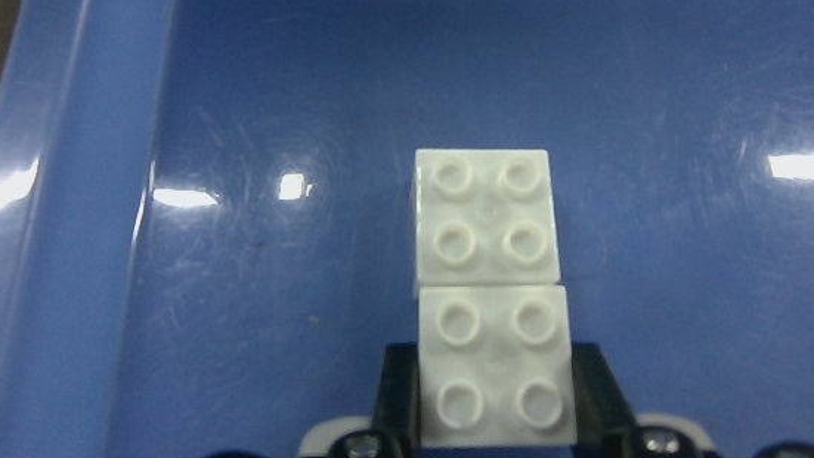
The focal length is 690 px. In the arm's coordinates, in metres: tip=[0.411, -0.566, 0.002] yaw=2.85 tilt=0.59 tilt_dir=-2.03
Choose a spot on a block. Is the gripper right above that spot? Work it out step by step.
Block: pixel (495, 386)
Going straight down, the gripper lands at: (492, 386)
Error right in the image ≈ -0.003 m
Error up in the image ≈ -0.002 m
Image right, in the arm's axes = (cos(yaw), sin(yaw)) = (cos(2.85), sin(2.85)) = (-0.958, 0.287)
Image up, in the arm's axes = (-sin(yaw), cos(yaw)) = (-0.287, -0.958)
Move = error right × image right + error up × image up = -0.003 × (-0.958, 0.287) + (-0.002) × (-0.287, -0.958) = (0.003, 0.001) m
Goal = tip + move = (0.411, -0.566) + (0.003, 0.001) = (0.414, -0.565) m
Length of the move = √(0.003² + 0.001²) = 0.003 m
Lined up (within 0.02 m)? 0.003 < 0.02, so yes
